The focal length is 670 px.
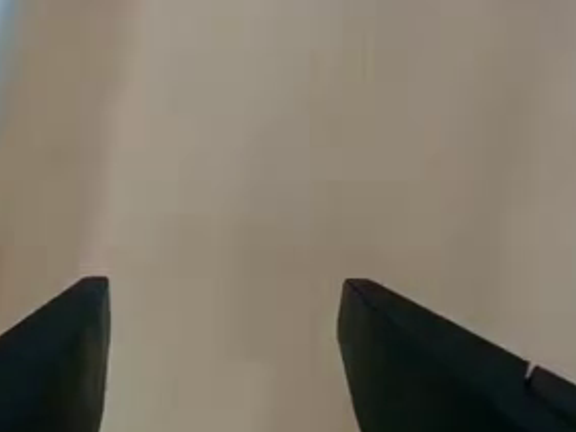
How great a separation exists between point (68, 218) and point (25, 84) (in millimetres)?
66

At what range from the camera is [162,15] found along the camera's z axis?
0.987 feet

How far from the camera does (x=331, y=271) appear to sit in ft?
1.02

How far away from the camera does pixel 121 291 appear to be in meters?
0.30

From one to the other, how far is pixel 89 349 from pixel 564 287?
27.6cm

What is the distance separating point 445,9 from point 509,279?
124 millimetres

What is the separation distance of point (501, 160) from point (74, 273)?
199 mm

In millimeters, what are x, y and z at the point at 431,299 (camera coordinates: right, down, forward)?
(62, 37, 316)

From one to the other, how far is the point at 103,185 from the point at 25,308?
0.07 meters

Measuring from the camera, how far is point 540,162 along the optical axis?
32.1 centimetres

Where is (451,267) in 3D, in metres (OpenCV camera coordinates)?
(0.071, 0.023, 0.317)

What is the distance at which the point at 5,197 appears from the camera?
29.3 centimetres

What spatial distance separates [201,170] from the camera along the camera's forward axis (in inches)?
11.94

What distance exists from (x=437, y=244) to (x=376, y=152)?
49 mm

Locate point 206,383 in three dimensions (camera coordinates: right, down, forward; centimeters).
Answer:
(-3.8, 7.7, 30.4)

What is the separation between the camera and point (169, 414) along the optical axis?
0.30m

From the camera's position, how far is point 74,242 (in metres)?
0.30

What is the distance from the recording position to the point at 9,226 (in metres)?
0.29
